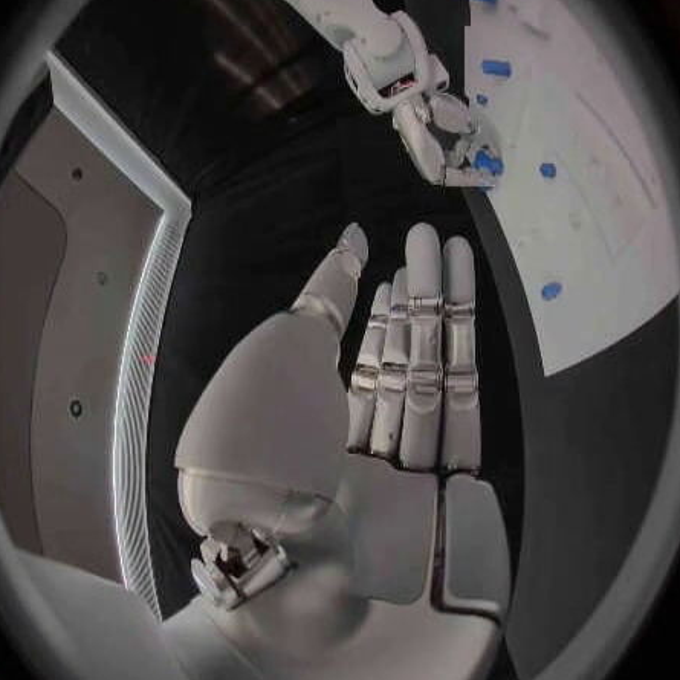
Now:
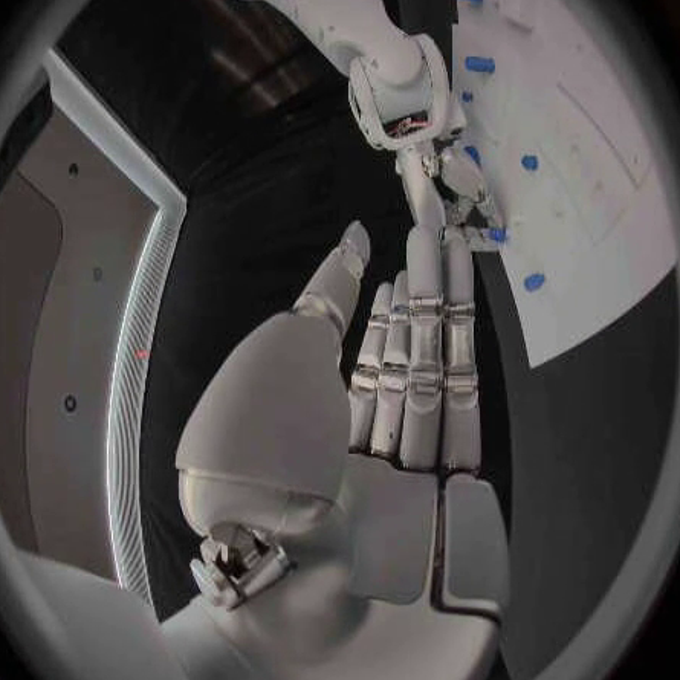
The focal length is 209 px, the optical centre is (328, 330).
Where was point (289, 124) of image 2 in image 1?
[293, 126]
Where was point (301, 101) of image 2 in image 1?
[305, 102]
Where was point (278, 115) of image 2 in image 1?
[282, 117]
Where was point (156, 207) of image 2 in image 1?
[161, 210]
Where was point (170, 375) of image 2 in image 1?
[176, 379]
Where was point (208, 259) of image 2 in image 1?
[213, 262]
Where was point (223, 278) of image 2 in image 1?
[229, 282]
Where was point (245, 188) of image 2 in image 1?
[250, 191]
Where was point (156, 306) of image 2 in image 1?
[162, 309]
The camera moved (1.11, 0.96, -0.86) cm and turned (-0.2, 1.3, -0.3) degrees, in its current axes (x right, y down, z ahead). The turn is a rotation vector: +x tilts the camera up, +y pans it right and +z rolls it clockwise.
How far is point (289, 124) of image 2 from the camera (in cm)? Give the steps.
Same point in image 1: (293, 126)
Lens distortion: too large to triangulate
Depth by eye: about 105.0 cm
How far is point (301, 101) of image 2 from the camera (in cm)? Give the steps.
Same point in image 1: (305, 102)
Lens distortion: too large to triangulate
Depth by eye: about 96.7 cm
